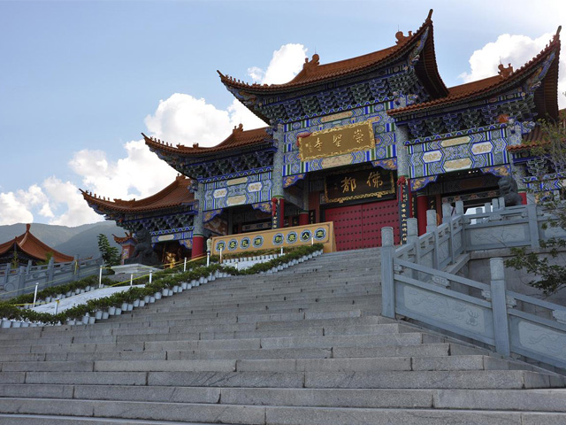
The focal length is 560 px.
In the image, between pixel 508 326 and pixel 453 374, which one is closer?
pixel 453 374

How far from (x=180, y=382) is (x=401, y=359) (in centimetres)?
252

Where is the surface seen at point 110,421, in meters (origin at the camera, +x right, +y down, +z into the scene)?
(-1.66, 2.00, 5.35)

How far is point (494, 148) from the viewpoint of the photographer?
18.1 metres

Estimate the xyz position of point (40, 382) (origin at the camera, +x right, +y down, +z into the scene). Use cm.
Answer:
(-326, 229, 748)

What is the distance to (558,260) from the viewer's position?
11164mm

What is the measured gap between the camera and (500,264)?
24.3ft

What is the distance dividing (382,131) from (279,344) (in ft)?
47.7

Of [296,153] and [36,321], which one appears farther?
[296,153]

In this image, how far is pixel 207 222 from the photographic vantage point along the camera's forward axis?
78.9 feet

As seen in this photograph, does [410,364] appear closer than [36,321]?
Yes

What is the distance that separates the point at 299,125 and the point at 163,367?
16.5m

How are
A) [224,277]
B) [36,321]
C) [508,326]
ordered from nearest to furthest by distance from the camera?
[508,326] < [36,321] < [224,277]

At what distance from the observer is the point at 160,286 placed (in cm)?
1348

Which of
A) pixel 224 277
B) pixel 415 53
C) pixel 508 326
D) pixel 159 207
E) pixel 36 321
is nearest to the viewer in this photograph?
pixel 508 326

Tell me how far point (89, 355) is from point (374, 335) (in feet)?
13.4

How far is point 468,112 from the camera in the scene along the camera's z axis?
60.9 ft

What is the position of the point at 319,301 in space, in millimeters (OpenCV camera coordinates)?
(635, 1538, 9633)

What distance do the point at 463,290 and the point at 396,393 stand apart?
5496mm

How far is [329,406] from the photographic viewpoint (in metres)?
5.27

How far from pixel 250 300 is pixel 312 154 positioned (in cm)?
1143

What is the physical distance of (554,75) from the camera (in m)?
18.5

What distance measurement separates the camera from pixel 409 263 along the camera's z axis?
26.3 ft
